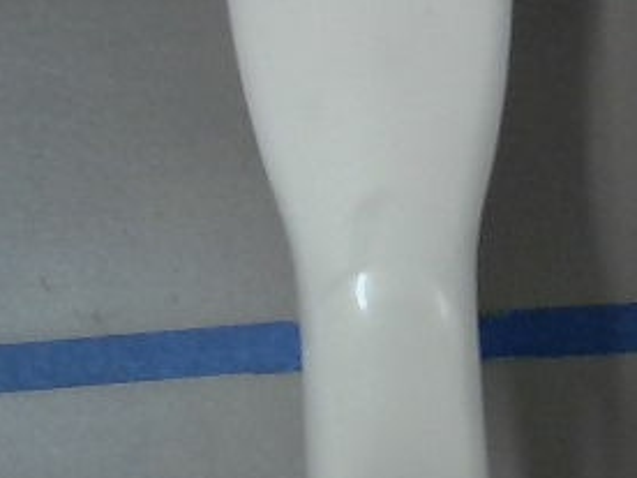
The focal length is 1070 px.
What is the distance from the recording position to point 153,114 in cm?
20.8

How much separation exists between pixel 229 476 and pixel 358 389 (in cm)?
9.5

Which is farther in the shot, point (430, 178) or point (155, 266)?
point (155, 266)

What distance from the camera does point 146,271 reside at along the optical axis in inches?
8.36

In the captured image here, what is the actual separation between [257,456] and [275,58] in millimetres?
104

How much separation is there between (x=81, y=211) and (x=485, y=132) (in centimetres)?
10.0

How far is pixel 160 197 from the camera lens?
210mm

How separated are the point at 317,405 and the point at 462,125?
0.039 m

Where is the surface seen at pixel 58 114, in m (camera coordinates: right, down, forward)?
(-0.050, -0.024, 0.209)

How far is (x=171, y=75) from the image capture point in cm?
20.7

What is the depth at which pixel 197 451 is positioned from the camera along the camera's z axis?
0.217 metres

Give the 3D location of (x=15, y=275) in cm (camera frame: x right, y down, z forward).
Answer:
(-6.0, 0.7, 21.4)

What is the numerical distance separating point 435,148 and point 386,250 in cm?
1.4

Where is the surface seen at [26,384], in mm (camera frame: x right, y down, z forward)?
(-59, 29, 216)

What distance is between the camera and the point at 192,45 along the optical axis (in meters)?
0.206

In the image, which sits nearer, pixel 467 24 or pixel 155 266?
pixel 467 24

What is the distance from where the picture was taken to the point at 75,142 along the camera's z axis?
0.209m

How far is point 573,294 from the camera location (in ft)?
0.687

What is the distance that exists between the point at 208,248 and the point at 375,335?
0.280 ft

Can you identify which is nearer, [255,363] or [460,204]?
[460,204]

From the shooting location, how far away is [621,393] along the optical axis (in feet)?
0.694
